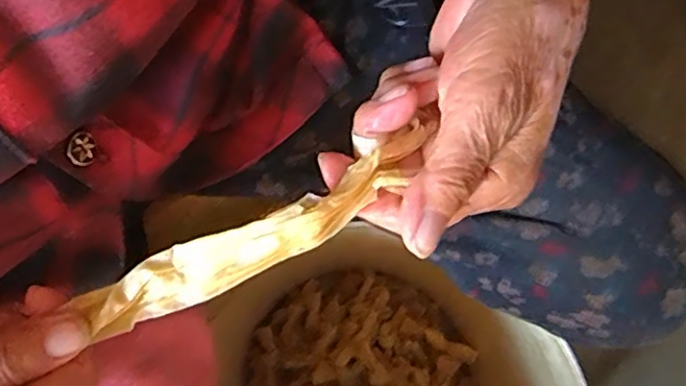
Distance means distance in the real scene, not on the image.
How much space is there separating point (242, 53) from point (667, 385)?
71.8 cm

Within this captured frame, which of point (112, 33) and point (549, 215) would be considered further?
point (549, 215)

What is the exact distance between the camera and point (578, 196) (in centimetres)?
32.4

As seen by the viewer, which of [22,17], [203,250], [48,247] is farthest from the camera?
[48,247]

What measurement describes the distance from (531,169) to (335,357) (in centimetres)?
47.1

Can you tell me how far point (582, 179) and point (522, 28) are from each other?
144 millimetres

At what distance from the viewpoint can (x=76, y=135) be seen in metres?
0.27

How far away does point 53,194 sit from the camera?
27.3 cm

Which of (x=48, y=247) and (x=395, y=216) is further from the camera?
(x=48, y=247)

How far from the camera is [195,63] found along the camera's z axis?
28.5 cm

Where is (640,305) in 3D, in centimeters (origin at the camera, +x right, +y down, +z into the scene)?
(15.8, 6.0, 32.5)

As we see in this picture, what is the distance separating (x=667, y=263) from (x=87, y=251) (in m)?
0.30

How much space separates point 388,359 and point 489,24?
0.52 meters

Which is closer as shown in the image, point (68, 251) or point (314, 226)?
point (314, 226)

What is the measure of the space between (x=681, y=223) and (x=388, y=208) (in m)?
0.18

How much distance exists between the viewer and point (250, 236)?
223 mm

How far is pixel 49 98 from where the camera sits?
0.21m

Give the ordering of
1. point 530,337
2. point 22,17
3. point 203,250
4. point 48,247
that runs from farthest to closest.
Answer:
point 530,337, point 48,247, point 203,250, point 22,17

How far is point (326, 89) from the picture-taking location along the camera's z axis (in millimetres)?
336

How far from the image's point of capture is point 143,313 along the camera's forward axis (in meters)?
0.23

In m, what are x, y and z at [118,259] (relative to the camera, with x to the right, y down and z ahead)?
(-0.118, 0.035, 0.323)

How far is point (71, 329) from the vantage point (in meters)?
0.22

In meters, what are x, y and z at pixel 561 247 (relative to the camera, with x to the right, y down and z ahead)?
(0.118, 0.030, 0.330)
